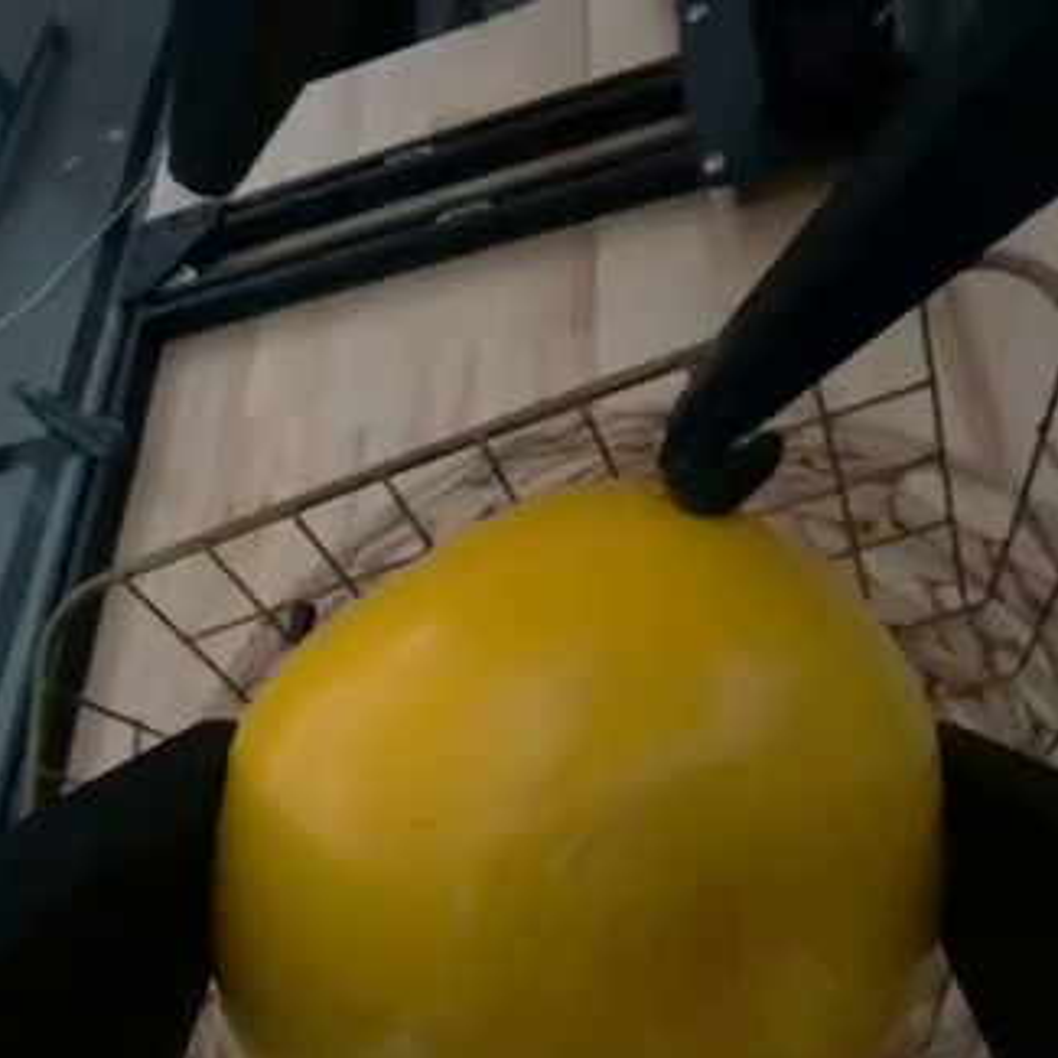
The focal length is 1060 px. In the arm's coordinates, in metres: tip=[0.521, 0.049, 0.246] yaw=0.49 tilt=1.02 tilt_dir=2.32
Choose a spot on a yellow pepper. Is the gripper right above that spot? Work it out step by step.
Yellow pepper: pixel (581, 812)
Spot straight below the gripper: (593, 779)
Offset right in the image ≈ 0.006 m
Offset up in the image ≈ -0.014 m
Image right, in the arm's axes = (cos(yaw), sin(yaw)) = (cos(0.49), sin(0.49)) = (0.882, 0.471)
Image up, in the arm's axes = (-sin(yaw), cos(yaw)) = (-0.471, 0.882)
Move = offset right * image right + offset up * image up = 0.006 * (0.882, 0.471) + (-0.014) * (-0.471, 0.882) = (0.012, -0.010) m
New position = tip + move = (0.521, 0.049) + (0.012, -0.010) = (0.533, 0.039) m
Length of the move = sqrt(0.012^2 + (-0.010)^2) = 0.016 m
Lined up (within 0.02 m)? 0.016 < 0.02, so yes
